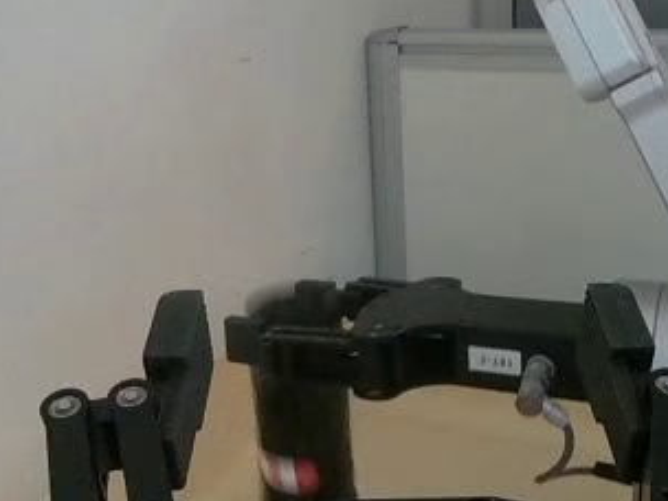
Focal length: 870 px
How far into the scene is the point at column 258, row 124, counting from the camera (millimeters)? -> Close to 639 millimeters.
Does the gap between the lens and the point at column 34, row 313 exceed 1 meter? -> No
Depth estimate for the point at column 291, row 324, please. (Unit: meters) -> About 0.346 meters.
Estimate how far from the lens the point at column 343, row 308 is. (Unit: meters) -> Looks like 0.372 meters.
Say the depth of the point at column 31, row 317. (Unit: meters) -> Around 0.473 meters.
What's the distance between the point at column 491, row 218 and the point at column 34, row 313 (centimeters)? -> Just about 44.7 centimeters.
